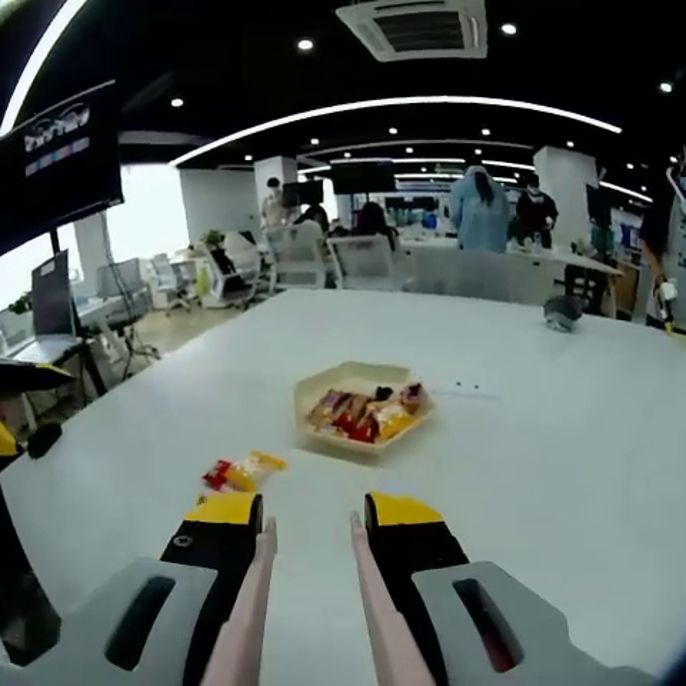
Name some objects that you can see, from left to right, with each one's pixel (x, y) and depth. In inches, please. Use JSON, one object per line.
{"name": "white desk", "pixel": [95, 313], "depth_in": 64.9}
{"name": "white office chair", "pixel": [169, 285], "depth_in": 158.3}
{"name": "white office chair", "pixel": [229, 285], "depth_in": 94.8}
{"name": "snack packet", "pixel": [250, 473], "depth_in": 13.0}
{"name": "black monitor", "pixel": [295, 195], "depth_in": 144.1}
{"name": "white office chair", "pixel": [297, 260], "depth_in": 91.0}
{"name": "snack packet", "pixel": [330, 405], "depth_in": 17.2}
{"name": "beige hexagonal tray", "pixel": [348, 376], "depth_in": 20.6}
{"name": "snack packet", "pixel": [353, 410], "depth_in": 16.7}
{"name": "black monitor", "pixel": [362, 177], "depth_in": 97.9}
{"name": "white office chair", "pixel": [366, 263], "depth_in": 76.1}
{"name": "snack packet", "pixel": [390, 419], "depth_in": 14.8}
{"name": "snack packet", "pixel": [412, 396], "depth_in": 16.6}
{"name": "white desk", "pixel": [433, 265], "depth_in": 41.4}

